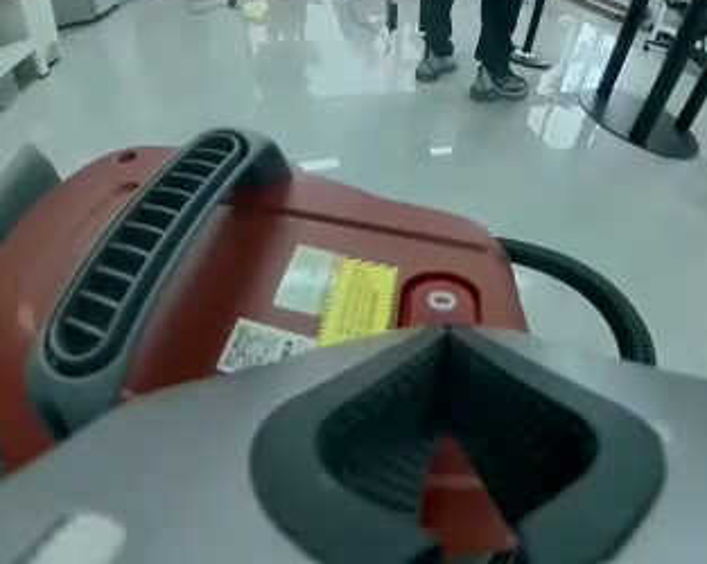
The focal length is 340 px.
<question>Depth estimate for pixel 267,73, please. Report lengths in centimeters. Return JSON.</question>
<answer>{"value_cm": 110.9}</answer>
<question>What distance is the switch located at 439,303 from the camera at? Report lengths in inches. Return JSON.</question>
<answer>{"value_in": 5.3}</answer>
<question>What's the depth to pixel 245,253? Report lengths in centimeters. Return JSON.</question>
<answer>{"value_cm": 14.5}</answer>
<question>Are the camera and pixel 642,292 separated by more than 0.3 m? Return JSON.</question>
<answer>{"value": true}</answer>
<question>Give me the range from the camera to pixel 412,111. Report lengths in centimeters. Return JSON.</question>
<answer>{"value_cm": 95.5}</answer>
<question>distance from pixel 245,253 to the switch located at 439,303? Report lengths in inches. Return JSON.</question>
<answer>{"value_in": 3.2}</answer>
